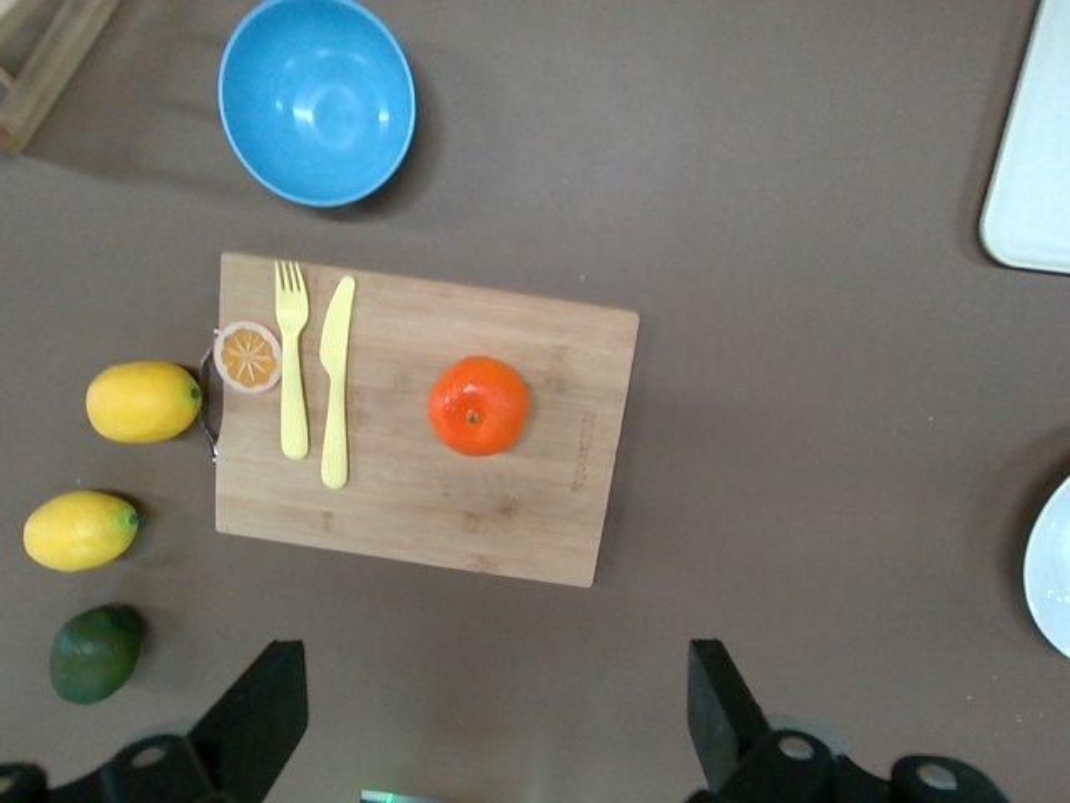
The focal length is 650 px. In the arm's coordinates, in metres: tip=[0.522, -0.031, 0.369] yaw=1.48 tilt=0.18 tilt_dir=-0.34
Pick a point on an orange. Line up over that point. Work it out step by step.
Orange: pixel (477, 402)
Spot straight below the gripper: (547, 366)
Offset right in the picture ≈ -0.049 m
Offset up in the picture ≈ -0.013 m
Picture right, in the arm's axes = (cos(yaw), sin(yaw)) = (cos(1.48), sin(1.48)) = (0.091, 0.996)
Picture up, in the arm's axes = (-sin(yaw), cos(yaw)) = (-0.996, 0.091)
Move = offset right × picture right + offset up × picture up = -0.049 × (0.091, 0.996) + (-0.013) × (-0.996, 0.091) = (0.008, -0.050) m
Target = tip + move = (0.522, -0.031) + (0.008, -0.050) = (0.530, -0.081) m
Distance to move = √(0.008² + (-0.050)²) = 0.051 m
Lined up before moving (within 0.02 m)? 0.051 ≥ 0.02, so no
